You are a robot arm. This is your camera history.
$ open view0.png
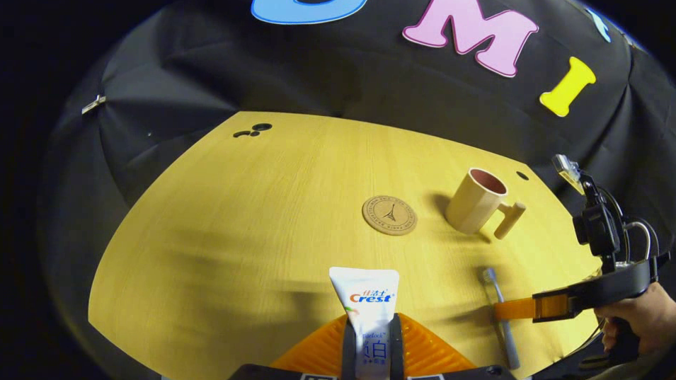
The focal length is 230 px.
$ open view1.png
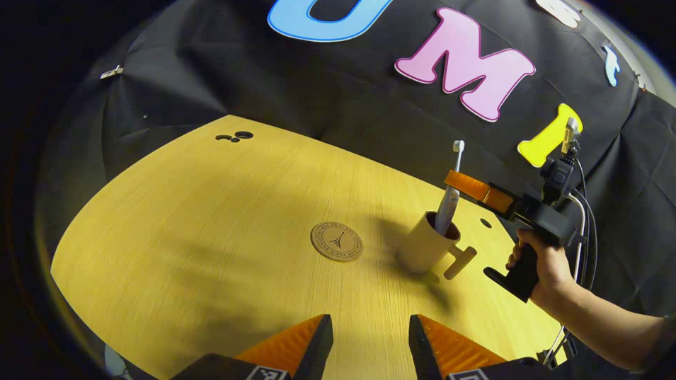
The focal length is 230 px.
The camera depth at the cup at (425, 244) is 13 inches.
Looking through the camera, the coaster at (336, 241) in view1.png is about 14 inches away.
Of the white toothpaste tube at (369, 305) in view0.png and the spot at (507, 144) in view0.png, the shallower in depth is the white toothpaste tube at (369, 305) in view0.png.
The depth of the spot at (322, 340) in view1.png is 4 inches.
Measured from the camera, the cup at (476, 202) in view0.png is 12 inches away.
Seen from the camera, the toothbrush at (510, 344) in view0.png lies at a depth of 6 inches.
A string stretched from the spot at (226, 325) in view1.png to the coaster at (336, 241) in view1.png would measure 9 inches.
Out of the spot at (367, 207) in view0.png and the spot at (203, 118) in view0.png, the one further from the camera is the spot at (203, 118) in view0.png.
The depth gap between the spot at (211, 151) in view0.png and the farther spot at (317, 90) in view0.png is 5 inches.
